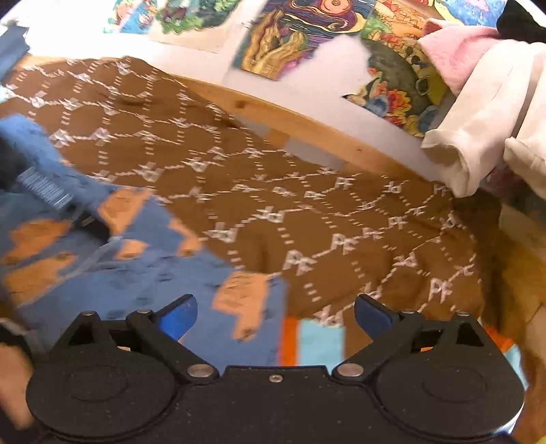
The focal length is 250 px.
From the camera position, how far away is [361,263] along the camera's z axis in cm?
31.4

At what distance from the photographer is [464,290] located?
25.0 centimetres

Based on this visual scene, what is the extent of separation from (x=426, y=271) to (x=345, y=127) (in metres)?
0.43

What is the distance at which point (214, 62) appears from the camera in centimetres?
54.5

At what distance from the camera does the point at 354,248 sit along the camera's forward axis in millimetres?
323

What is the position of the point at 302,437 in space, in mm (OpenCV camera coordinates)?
(5, 38, 36)

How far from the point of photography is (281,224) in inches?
12.35

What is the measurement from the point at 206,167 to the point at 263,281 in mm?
216

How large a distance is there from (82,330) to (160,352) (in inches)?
1.40

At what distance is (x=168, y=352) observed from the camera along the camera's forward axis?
0.06 metres

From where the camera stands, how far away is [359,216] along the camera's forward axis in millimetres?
412

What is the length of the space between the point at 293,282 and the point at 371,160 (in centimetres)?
39.1

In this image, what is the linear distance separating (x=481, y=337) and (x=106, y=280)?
25.0 cm

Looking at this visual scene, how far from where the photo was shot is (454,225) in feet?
1.10

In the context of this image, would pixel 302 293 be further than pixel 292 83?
No

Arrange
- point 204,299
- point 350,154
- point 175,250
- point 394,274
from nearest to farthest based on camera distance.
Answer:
1. point 204,299
2. point 175,250
3. point 394,274
4. point 350,154

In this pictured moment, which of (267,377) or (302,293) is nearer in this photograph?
(267,377)

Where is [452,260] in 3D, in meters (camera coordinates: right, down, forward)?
(0.246, 0.035, 0.294)

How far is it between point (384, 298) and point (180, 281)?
0.762 ft

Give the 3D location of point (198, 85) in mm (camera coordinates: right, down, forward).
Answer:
(-186, -354, 510)

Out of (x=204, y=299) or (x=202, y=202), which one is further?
(x=202, y=202)

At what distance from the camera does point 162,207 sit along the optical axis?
279 mm

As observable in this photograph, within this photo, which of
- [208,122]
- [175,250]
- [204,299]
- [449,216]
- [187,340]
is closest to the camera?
[187,340]
